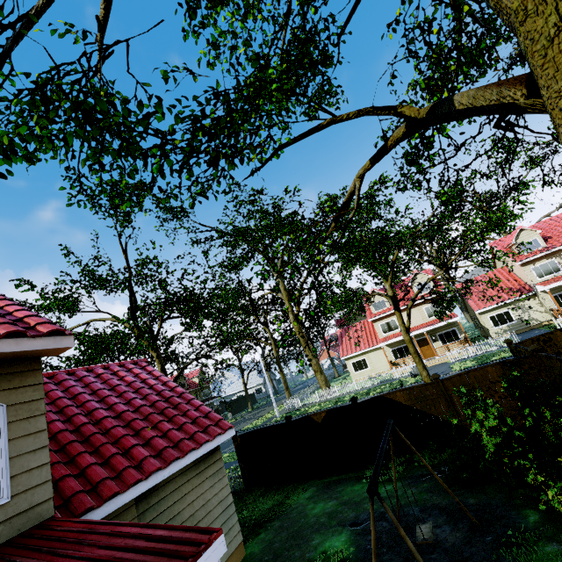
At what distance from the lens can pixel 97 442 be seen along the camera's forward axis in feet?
21.4

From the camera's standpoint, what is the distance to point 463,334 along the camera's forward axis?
93.9 ft

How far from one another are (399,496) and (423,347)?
82.2 ft

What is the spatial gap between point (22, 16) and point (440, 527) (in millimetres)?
13493

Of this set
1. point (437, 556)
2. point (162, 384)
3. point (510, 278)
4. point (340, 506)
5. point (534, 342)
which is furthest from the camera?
point (510, 278)

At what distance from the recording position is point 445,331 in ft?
96.1

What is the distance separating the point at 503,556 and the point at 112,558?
6638 mm

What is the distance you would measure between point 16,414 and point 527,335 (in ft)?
110

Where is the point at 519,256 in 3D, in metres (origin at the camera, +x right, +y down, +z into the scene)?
(23.27, -2.36, 27.42)

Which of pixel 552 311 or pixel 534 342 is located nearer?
pixel 534 342

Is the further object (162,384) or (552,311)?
(552,311)

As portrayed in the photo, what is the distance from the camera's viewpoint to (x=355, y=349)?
110 ft

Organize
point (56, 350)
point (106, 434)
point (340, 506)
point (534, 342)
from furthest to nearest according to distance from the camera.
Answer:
point (534, 342)
point (340, 506)
point (106, 434)
point (56, 350)

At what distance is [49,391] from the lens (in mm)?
7621

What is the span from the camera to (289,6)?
34.6ft

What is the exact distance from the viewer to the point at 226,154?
362 cm

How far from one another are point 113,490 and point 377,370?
3130cm

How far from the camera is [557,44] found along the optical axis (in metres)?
1.50

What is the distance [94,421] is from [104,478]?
1961 millimetres

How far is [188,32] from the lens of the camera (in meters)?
5.86

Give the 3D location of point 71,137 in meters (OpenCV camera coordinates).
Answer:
(-1.74, -1.19, 2.34)

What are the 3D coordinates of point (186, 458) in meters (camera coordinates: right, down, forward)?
(-2.43, 4.58, 7.23)

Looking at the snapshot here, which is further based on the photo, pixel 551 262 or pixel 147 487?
pixel 551 262
